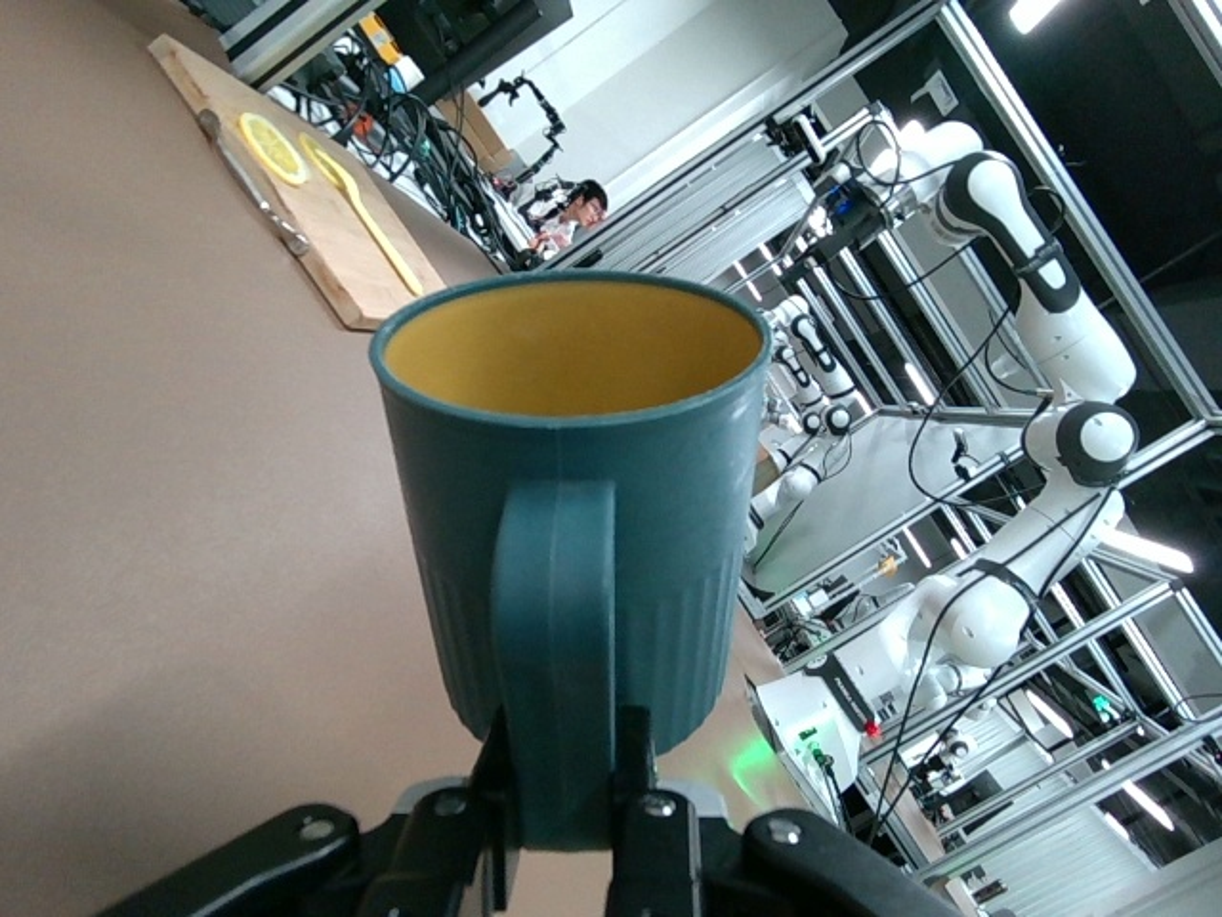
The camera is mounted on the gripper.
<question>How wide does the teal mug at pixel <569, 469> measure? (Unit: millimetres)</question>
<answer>66 mm</answer>
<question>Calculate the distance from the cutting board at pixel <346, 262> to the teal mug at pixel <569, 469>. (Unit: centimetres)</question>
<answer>52.6 cm</answer>
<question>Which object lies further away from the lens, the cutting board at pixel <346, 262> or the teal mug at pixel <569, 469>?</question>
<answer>the cutting board</answer>
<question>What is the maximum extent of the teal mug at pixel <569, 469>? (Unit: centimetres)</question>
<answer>11.7 cm</answer>
